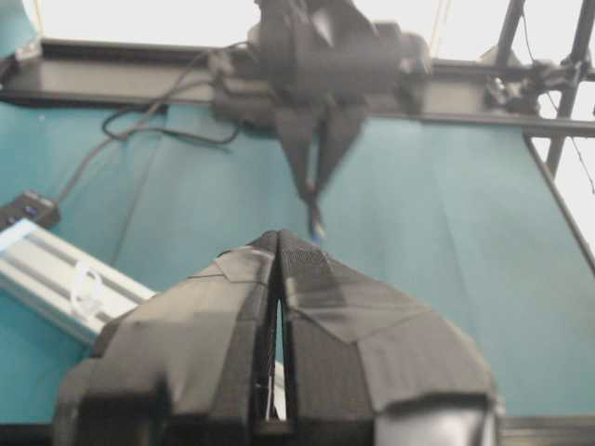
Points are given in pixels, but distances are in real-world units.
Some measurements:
Measured point to point, the spot at pixel (174,24) and the spot at pixel (571,326) are 114.2 cm apart.
The spot at pixel (489,245) is at a depth of 61.0 cm.
The camera is separated from the spot at pixel (166,50) by 90.1 cm.
The Euclidean distance from the spot at pixel (489,245) to the spot at pixel (56,74) measures 62.8 cm.
The range from the camera to the spot at pixel (571,326) is 53.1 cm.
Out of the spot at pixel (88,256) and the spot at pixel (174,24), closest to the camera is the spot at pixel (88,256).
The range from the camera to the spot at pixel (56,74) is 84.0 cm.
